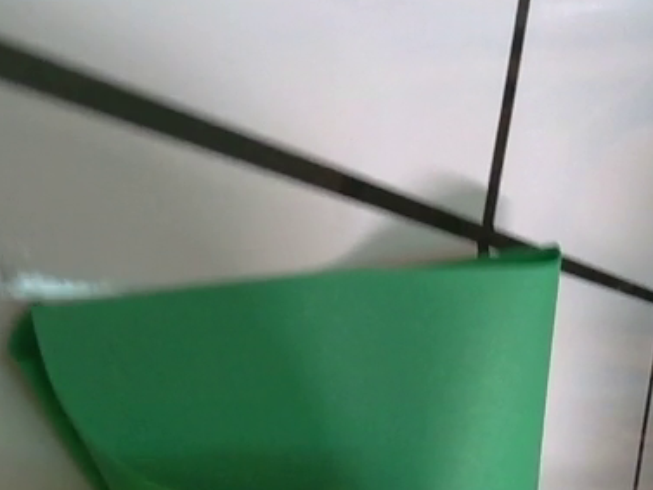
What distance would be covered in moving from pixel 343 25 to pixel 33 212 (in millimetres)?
49

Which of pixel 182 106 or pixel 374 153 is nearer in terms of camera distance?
pixel 182 106

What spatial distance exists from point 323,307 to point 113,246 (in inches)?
1.18

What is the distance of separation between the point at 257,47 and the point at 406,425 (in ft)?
0.19

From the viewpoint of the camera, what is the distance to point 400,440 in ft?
0.34

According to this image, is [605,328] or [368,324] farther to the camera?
[605,328]

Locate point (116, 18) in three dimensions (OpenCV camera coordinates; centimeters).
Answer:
(-2.1, -2.3, 7.2)

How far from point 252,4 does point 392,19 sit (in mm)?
26

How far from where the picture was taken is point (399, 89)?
10.4cm

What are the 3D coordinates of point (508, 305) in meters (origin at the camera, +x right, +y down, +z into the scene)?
(0.032, 0.011, 0.118)

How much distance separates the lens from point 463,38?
114mm

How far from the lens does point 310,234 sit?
0.09 m

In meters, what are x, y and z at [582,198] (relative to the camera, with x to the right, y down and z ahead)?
(0.057, -0.010, 0.150)

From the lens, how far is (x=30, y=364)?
68mm

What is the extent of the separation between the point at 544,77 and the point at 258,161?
0.07 meters

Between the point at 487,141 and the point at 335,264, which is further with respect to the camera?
the point at 487,141

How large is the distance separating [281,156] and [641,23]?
12.2cm

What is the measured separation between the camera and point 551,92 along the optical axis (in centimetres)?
13.7

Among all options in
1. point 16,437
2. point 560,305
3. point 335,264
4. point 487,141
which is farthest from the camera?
point 560,305

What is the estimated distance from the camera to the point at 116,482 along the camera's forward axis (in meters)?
0.07

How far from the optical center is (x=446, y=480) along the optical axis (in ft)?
0.36

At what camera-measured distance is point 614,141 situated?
6.29 inches

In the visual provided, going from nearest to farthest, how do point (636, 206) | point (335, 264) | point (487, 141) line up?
1. point (335, 264)
2. point (487, 141)
3. point (636, 206)
